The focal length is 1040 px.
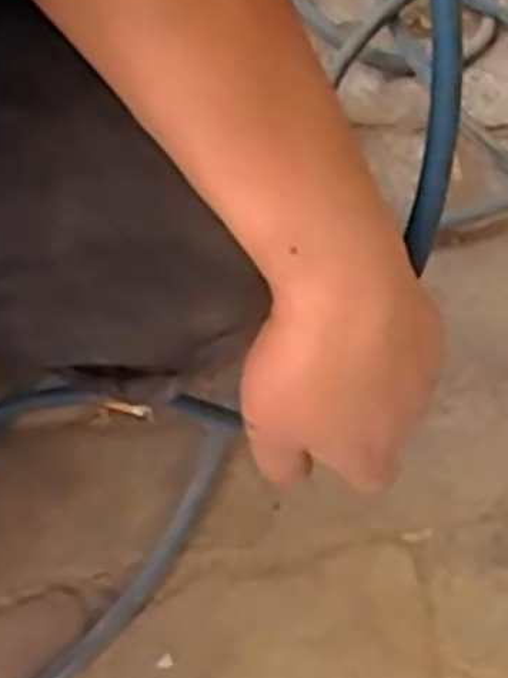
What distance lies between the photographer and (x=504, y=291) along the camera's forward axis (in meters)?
0.89

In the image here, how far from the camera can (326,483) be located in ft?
2.63

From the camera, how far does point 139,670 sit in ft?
2.49

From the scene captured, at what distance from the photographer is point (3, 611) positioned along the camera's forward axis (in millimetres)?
776

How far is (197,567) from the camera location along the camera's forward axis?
78.7cm

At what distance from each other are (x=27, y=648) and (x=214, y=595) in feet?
0.44

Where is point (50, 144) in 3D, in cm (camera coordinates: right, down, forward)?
(-8.7, -8.4, 45.7)

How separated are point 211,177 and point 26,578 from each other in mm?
450

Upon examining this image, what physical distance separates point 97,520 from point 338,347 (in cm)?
42.0

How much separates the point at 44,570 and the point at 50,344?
1.049ft

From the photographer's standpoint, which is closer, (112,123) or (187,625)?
(112,123)

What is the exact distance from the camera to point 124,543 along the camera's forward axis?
0.79 m

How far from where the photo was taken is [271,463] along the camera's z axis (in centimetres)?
48.1

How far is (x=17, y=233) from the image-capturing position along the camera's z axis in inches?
18.61

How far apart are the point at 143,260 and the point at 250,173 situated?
0.252 ft

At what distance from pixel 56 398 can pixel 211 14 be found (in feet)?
1.52

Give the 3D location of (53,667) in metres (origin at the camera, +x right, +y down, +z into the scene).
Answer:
(-0.137, 0.227, 0.757)

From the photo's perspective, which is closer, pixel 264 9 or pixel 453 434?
pixel 264 9

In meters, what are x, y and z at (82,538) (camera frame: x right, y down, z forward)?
(-0.125, 0.146, 0.795)

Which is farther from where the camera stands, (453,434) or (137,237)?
(453,434)

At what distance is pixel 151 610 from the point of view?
776 millimetres

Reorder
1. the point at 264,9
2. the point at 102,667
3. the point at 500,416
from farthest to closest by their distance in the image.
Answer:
the point at 500,416 > the point at 102,667 > the point at 264,9

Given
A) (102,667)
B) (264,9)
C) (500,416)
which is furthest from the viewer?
(500,416)
